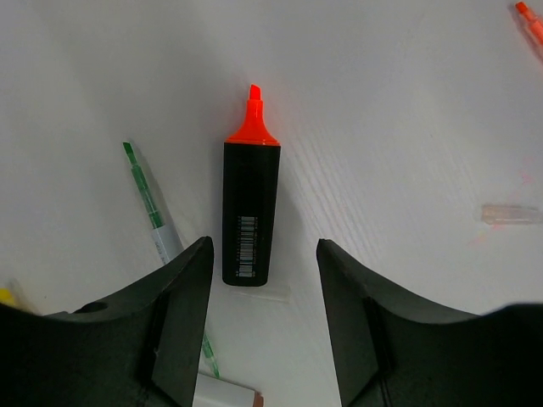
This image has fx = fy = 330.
What's the depth to the spot at (294, 58)?
[A] 10.5 centimeters
[B] 40.4 centimeters
[C] 16.4 centimeters
[D] 25.8 centimeters
C
Give me the direct distance from the spot at (435, 16) to the spot at (233, 19).
[A] 10.2 centimeters
[B] 17.6 centimeters
A
What's the distance from my viewpoint to the spot at (435, 16)?
[A] 29.9 centimeters
[B] 16.5 centimeters
B
the depth at the spot at (426, 155)?
[A] 17.6 centimeters
[B] 37.4 centimeters
A
please estimate depth for the spot at (446, 312)
[A] 11.6 centimeters
[B] 7.1 centimeters
B
Give me the range from the camera to the spot at (445, 114).
[A] 1.7 centimeters
[B] 8.0 centimeters
[C] 17.3 centimeters
[D] 3.7 centimeters
C
How long would a straight line from the spot at (446, 312) to the spot at (445, 114) be?
[A] 84.3 centimeters
[B] 45.9 centimeters
[C] 13.6 centimeters
[D] 25.0 centimeters
C
